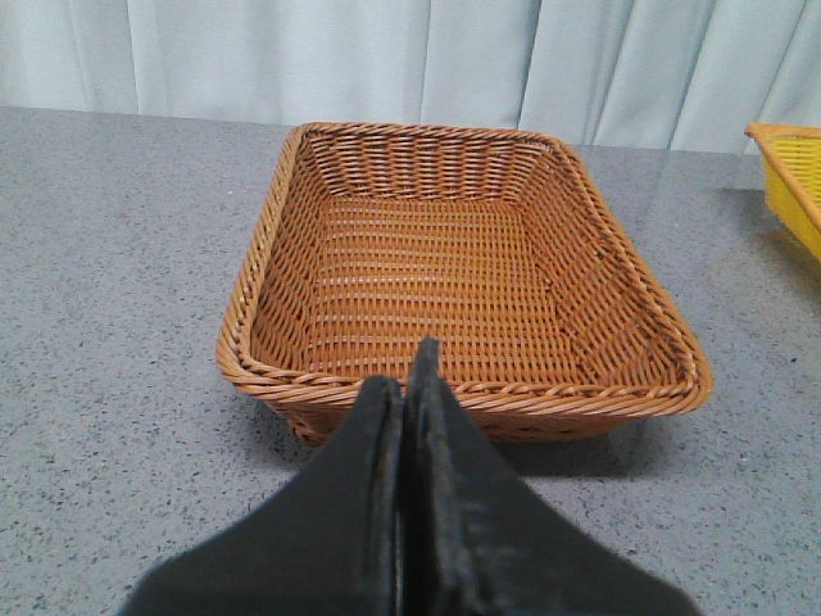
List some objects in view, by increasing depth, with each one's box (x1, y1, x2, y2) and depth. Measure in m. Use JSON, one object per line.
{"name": "brown wicker basket", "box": [217, 123, 712, 443], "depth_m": 0.498}
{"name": "yellow basket", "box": [747, 123, 821, 261], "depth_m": 0.606}

